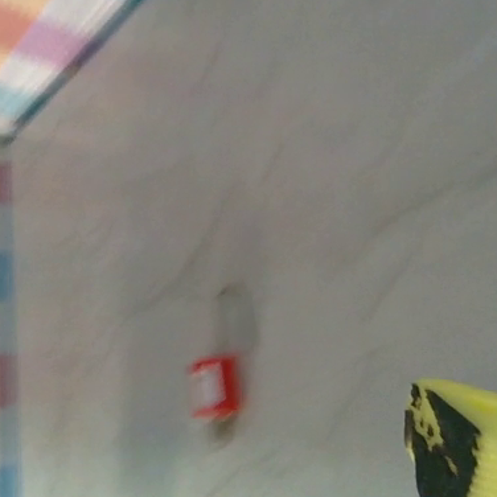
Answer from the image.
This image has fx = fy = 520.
Which way should the end effector shift to line up with the padlock seen at column 216, row 386, left or right? Use a full sentence.
Answer: From the hand's current position, the padlock seen at column 216, row 386 is to the right.
Along the approach direction, how far is the padlock seen at column 216, row 386 past the fingertips (meters)? Use a full sentence.
Answer: The axial distance from the jaws to the padlock seen at column 216, row 386 is 0.252 m.
